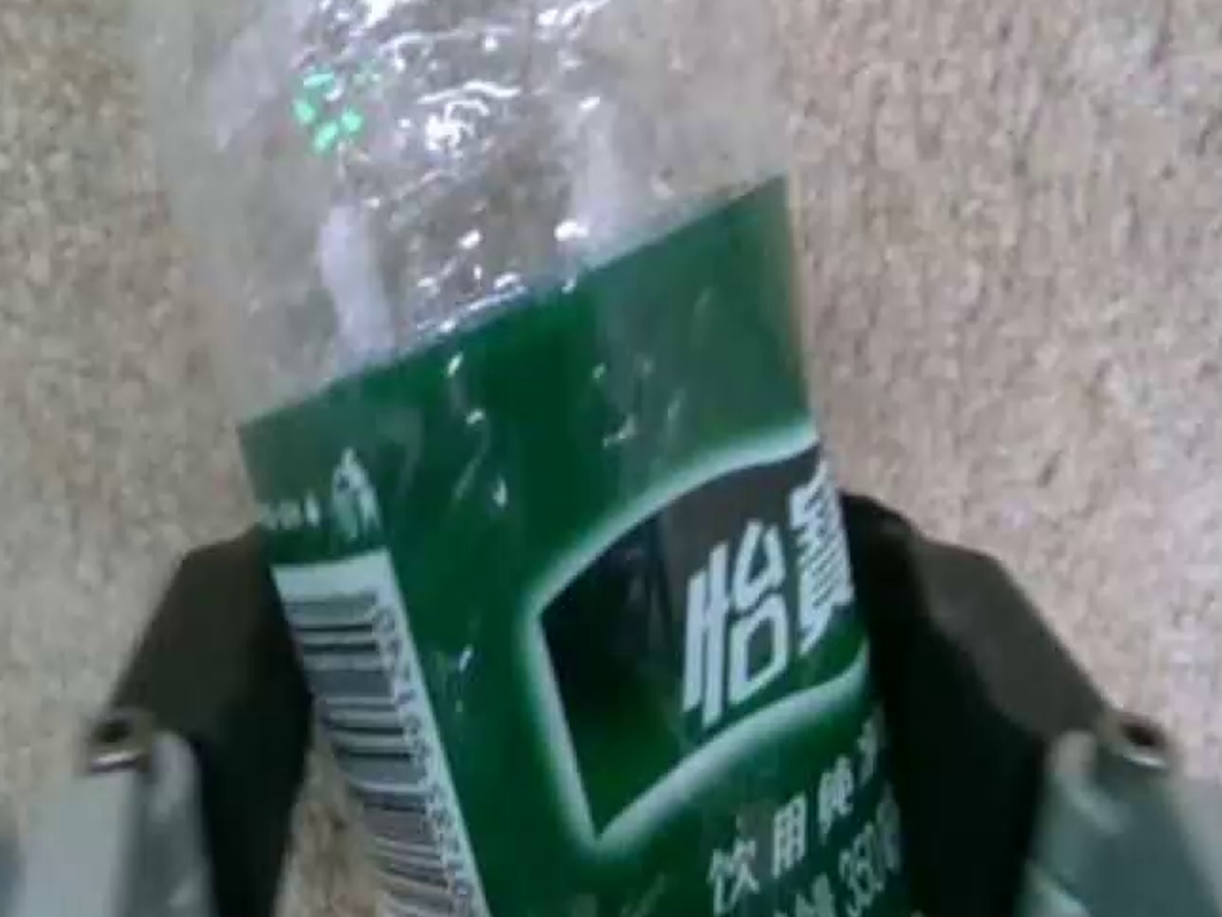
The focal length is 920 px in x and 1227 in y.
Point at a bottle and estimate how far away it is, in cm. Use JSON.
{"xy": [648, 614], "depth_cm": 8.4}
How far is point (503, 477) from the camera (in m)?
0.08
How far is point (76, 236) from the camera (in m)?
0.13
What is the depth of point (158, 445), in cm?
13.3
